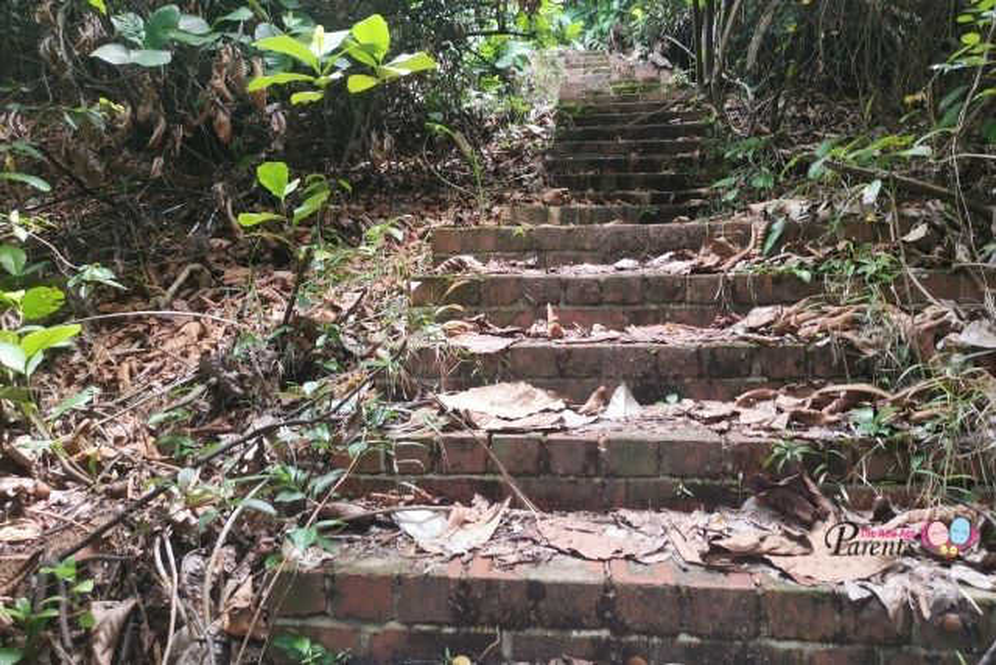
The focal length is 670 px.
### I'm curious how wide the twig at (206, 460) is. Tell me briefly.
I'd put it at 0.010 m.

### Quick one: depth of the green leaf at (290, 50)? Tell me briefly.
It's roughly 1.100 m from the lens.

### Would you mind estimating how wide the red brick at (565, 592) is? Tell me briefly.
roughly 0.103 m

